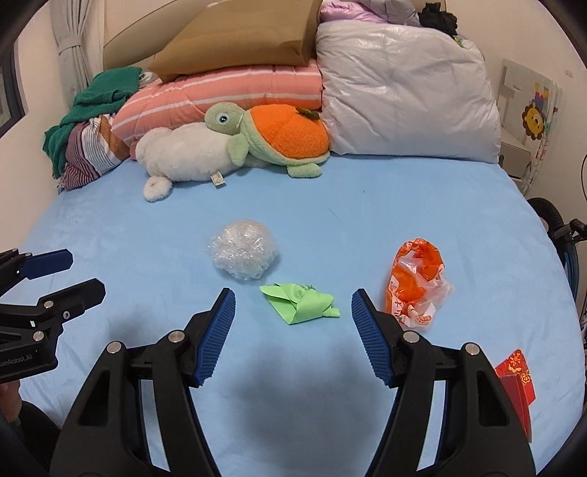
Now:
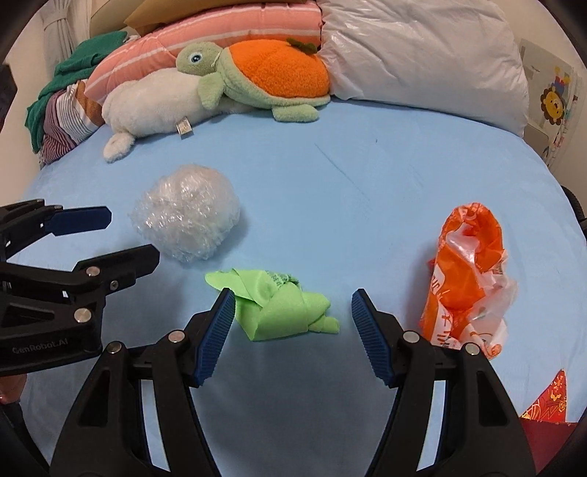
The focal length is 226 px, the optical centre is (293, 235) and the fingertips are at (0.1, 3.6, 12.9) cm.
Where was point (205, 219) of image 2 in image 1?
[260, 255]
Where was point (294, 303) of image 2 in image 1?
[314, 300]
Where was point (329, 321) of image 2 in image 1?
[334, 310]
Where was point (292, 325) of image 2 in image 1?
[313, 313]
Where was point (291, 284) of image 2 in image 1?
[312, 289]
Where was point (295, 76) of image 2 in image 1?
[304, 142]
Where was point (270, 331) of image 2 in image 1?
[301, 316]
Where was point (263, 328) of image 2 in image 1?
[298, 314]
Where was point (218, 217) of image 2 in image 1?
[267, 253]
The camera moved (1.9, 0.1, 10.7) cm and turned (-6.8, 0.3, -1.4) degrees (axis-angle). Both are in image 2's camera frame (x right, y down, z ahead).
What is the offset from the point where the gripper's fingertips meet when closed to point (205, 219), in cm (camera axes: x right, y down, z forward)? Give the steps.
Same point in image 1: (260, 255)
Lens distortion: too large to triangulate
Estimated depth ~ 13.6 cm
Right of the camera ~ -5.6 cm
Down from the camera ~ -1.0 cm
Offset = (right, down, depth) - fingertips = (-5.6, -1.0, 13.6) - (0.1, 3.6, 12.9) = (-5.7, -4.6, 0.7) cm
Is that point where the fingertips would close? no
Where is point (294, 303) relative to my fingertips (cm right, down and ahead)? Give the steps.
Same point in image 1: (314, 300)
Lens distortion: small
Corrected for the turn = (314, 300) rotated by (6.8, -0.3, 1.4) degrees = (311, 272)
Shift in y = 272 - 303 = -31 px
Pixels from centre = 272 - 235 = 37 px
Depth = (focal length * move down - pixels from centre * move ahead) / shift = (226 * 0.1 - 37 * 10.7) / (-31) = (22.6 - 395.9) / (-31) = -373.3 / (-31) = 12.0 cm
Right of the camera = (x - centre x) * depth / focal length = (294 - 293) * 12.0 / 226 = 0.1 cm
Down from the camera = (y - centre y) * depth / focal length = (303 - 235) * 12.0 / 226 = 3.6 cm
Offset = (right, down, depth) - fingertips = (0.1, 3.6, 12.0) - (0.1, 3.6, 12.9) = (0.0, 0.0, -0.9) cm
Is that point where the fingertips would close? yes
